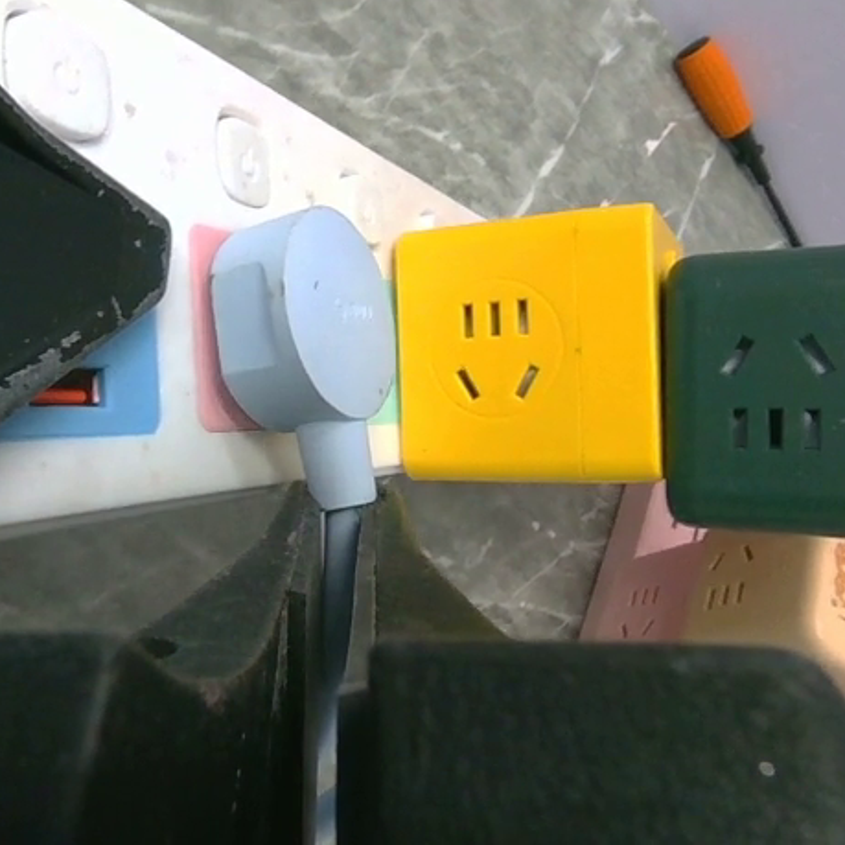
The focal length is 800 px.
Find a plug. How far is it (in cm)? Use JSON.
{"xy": [299, 293], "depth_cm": 12.3}
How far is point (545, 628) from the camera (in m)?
0.35
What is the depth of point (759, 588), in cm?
24.5
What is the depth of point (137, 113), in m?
0.12
